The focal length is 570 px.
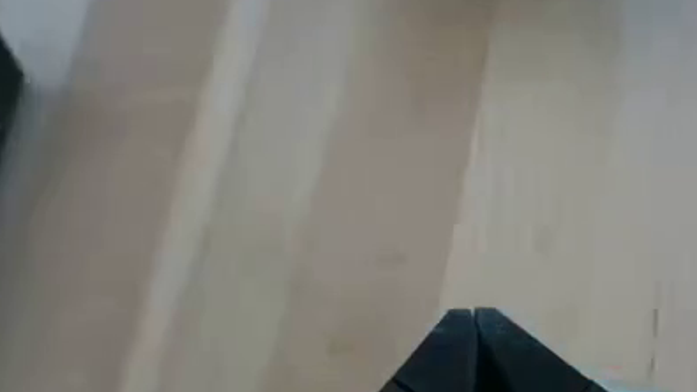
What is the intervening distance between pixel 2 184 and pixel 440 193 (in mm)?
146

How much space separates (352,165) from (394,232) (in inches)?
1.08

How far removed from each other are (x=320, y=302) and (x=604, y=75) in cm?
13.1

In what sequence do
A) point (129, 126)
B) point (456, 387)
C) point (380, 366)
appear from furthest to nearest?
point (129, 126) > point (380, 366) > point (456, 387)

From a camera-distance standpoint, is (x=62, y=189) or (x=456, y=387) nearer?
(x=456, y=387)

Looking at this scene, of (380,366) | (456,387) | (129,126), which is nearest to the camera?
(456,387)

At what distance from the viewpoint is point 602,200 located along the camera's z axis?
19.4cm

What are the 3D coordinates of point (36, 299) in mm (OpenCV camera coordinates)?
(-100, 33, 190)

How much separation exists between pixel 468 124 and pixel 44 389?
16.3 cm

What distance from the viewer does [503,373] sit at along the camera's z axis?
0.07 meters

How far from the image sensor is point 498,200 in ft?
0.64

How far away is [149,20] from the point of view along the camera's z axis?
0.21 metres

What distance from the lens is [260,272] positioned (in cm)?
19.1

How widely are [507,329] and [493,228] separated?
0.337 ft

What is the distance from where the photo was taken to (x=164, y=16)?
8.39 inches

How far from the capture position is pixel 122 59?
209mm

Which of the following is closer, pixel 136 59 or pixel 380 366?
pixel 380 366

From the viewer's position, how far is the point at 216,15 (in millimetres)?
213

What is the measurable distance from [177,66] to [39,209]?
6.6cm

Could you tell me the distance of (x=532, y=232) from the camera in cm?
19.2

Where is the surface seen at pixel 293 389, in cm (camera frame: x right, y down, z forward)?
(-1.7, 6.2, 18.2)

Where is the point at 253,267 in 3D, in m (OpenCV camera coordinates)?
(-0.031, 0.024, 0.191)
